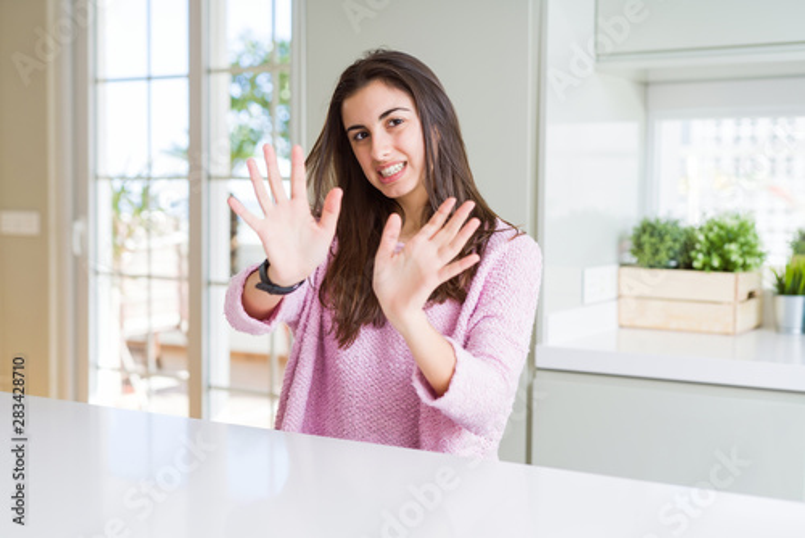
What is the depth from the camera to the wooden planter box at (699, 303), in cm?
234.4
